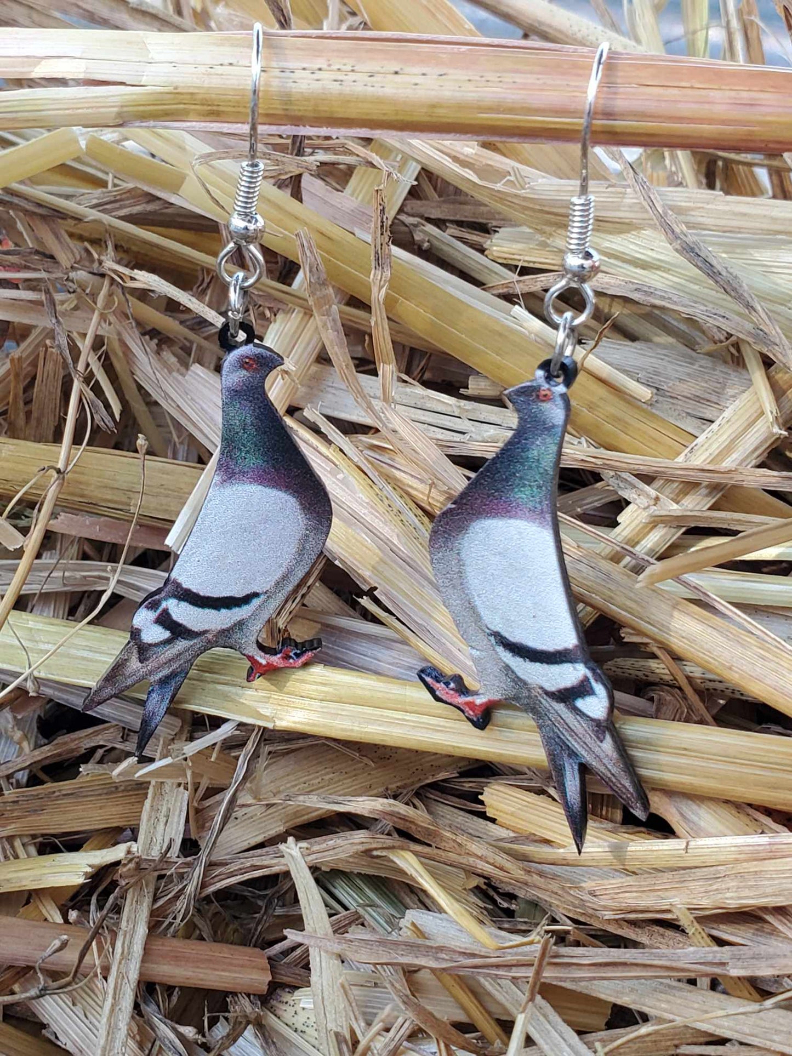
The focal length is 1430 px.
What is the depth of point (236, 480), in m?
0.115
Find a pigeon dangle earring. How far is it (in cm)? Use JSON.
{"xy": [533, 570], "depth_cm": 10.9}
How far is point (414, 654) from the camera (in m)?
0.123
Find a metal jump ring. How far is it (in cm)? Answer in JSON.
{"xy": [563, 343], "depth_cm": 10.9}
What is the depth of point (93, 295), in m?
0.134
